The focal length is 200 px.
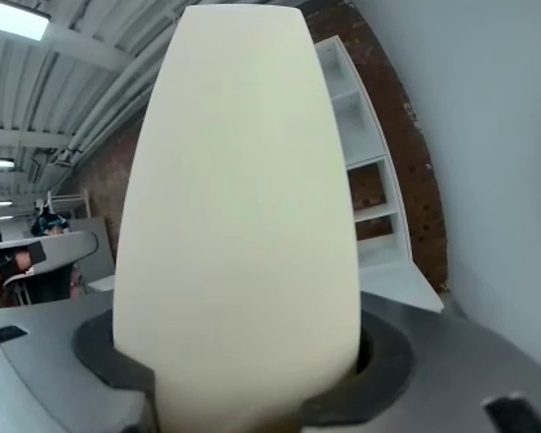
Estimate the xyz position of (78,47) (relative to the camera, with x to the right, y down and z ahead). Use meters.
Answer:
(-1.494, -1.259, 0.732)

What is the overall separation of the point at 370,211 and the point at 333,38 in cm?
91.6

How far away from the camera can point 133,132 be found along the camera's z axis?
5.761ft

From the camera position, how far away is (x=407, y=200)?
1.080 meters

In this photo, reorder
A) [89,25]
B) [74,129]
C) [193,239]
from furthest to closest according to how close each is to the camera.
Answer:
[74,129]
[89,25]
[193,239]

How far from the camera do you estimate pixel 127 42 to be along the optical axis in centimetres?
107.3

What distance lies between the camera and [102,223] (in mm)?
2163

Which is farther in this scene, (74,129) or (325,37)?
(74,129)

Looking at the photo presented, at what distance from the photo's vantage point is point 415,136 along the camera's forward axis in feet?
3.266

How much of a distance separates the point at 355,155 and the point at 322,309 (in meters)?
1.157

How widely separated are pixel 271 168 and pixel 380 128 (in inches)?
37.15

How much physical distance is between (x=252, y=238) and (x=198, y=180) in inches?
1.14

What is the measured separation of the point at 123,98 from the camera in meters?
1.366

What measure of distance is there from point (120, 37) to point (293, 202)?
2.204 metres

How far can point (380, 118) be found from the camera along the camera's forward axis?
1.039m

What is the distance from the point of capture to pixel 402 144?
1.030 meters

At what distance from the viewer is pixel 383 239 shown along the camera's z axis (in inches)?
42.31

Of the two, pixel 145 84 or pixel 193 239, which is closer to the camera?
pixel 193 239

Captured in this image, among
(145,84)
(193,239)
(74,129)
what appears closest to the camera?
(193,239)

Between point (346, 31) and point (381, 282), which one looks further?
point (346, 31)

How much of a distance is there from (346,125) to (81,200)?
11.692ft

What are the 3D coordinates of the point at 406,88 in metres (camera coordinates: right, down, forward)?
(0.854, -0.721, 0.925)

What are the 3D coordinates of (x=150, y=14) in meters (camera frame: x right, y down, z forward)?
(-0.975, -1.654, 0.912)
